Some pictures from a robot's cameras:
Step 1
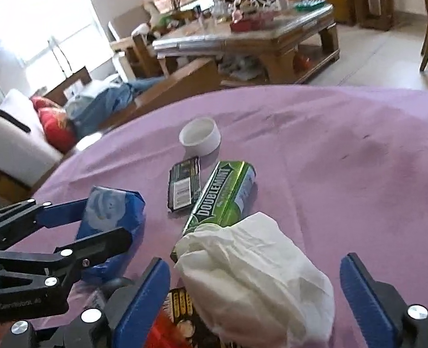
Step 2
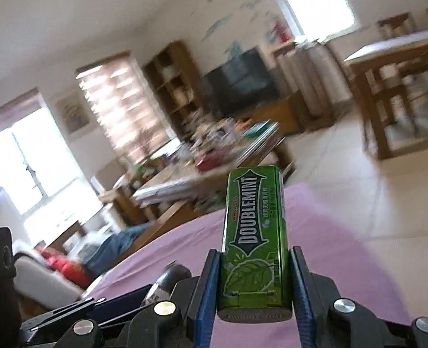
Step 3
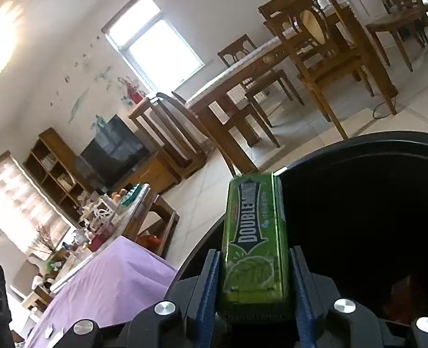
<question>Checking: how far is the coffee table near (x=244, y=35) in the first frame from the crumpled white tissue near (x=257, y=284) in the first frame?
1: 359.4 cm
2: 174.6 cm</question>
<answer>2</answer>
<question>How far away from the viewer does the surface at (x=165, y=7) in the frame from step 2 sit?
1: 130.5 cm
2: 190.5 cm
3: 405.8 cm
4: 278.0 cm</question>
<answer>3</answer>
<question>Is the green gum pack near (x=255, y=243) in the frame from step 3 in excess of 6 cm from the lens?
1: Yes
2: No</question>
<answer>1</answer>
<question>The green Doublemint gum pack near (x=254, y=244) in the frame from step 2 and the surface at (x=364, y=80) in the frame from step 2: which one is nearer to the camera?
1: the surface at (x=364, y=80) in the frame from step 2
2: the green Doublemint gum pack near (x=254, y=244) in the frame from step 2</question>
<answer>2</answer>
